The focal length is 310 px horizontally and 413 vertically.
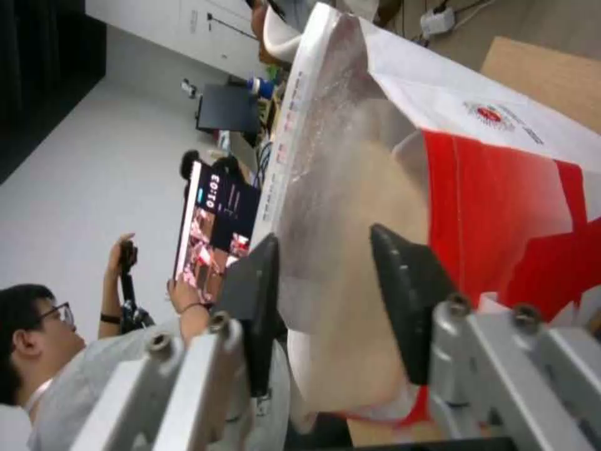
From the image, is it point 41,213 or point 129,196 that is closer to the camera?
point 41,213

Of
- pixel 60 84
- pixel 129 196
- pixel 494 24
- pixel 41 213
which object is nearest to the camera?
pixel 494 24

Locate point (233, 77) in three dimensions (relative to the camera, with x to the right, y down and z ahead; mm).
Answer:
(-1135, -1935, 5093)

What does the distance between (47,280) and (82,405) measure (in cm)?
278.2

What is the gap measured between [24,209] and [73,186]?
19.95 inches

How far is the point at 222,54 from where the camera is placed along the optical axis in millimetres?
4709

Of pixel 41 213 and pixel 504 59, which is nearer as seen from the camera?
pixel 504 59

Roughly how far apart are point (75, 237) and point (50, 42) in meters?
2.220

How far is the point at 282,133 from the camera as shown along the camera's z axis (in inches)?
15.76

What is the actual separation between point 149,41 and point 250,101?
4.123m

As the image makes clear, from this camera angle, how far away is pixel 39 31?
380.1cm

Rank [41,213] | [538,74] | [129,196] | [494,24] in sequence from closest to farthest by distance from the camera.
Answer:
[538,74], [494,24], [41,213], [129,196]

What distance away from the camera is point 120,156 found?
13.433ft

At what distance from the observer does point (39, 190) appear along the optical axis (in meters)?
3.308

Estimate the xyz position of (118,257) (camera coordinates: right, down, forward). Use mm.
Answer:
(-672, 76, 1106)

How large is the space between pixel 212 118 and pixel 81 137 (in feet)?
11.146

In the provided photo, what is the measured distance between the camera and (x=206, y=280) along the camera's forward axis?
1430mm

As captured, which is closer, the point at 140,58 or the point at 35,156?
the point at 35,156

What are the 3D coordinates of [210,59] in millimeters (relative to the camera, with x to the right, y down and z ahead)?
(-1424, -2020, 4739)

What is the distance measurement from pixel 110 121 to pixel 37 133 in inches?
35.73

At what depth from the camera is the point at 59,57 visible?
4537 mm

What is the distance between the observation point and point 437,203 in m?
0.185

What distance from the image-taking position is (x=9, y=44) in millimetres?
3357
